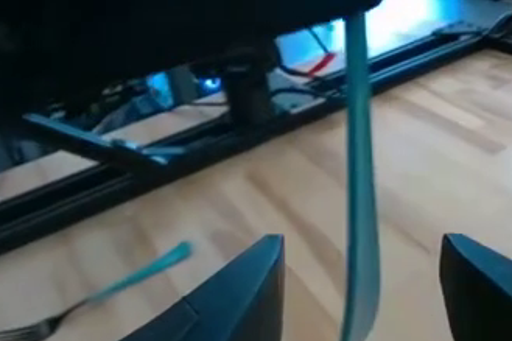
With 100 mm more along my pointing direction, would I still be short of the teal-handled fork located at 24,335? yes
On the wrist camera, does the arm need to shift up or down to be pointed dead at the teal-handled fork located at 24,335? down
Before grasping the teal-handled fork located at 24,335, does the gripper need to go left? yes
